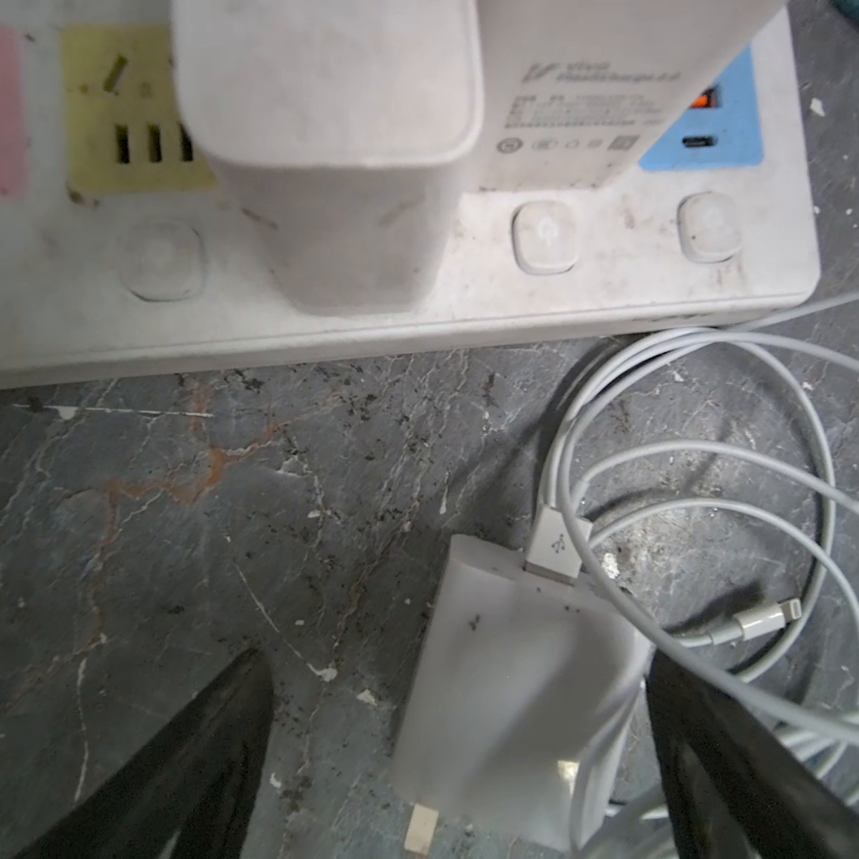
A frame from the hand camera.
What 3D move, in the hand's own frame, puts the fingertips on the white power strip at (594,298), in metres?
0.032 to the right, 0.058 up and 0.051 forward
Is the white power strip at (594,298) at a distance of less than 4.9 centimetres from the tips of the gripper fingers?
nope
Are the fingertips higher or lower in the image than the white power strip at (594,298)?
lower
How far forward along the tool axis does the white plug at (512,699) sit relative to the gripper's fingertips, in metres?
0.008
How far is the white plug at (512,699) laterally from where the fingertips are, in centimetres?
1.2 to the right
